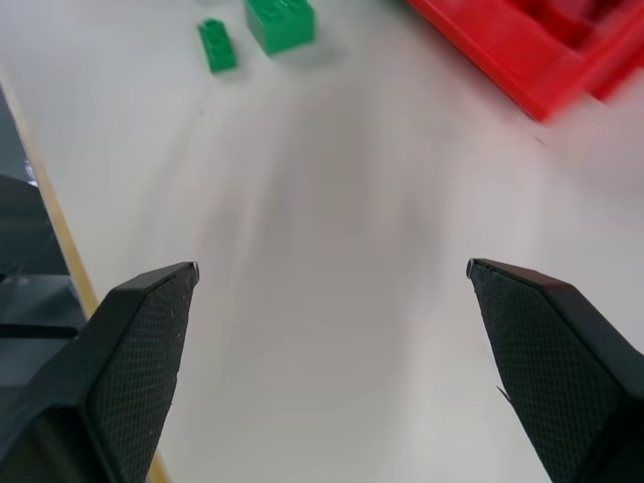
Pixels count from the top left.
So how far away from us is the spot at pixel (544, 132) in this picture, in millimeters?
222 millimeters from the camera.

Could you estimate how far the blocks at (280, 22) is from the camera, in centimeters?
I'd say 23.3 centimeters.

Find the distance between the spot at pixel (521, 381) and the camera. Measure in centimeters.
Approximately 7.9 centimeters.

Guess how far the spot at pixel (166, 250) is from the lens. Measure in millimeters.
197 millimeters, roughly.

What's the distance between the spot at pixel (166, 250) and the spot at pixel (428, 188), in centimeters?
It's about 13.7 centimeters.

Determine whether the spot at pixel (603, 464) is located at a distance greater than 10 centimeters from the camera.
no

